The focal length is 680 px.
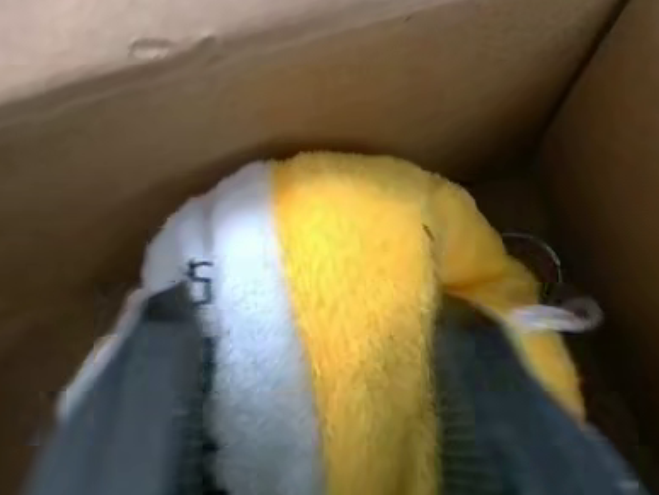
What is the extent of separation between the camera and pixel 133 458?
6.1 cm

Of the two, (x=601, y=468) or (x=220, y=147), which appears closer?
(x=601, y=468)

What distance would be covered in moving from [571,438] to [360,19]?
0.052 m

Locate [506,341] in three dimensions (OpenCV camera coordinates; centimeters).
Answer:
(1.9, 1.0, 7.6)

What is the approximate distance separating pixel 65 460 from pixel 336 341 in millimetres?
34

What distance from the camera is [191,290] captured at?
8.5cm

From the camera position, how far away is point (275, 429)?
78mm

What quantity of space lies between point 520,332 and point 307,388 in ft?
0.101

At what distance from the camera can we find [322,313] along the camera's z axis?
0.272 feet

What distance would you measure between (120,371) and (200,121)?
0.120 feet

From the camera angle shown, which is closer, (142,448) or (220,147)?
(142,448)

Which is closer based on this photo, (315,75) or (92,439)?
(92,439)

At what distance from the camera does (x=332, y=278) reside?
0.086 meters

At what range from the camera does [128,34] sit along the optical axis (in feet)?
0.266

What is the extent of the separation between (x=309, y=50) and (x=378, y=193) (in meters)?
0.021

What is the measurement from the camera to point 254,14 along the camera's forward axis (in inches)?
3.20

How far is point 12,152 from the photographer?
0.083m

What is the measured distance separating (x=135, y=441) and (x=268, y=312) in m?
0.026

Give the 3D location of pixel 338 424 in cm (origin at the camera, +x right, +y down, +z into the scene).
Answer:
(0.1, 2.0, 7.8)

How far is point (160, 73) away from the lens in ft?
0.266

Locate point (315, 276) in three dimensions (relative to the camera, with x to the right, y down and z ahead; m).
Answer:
(-0.002, 0.004, 0.086)
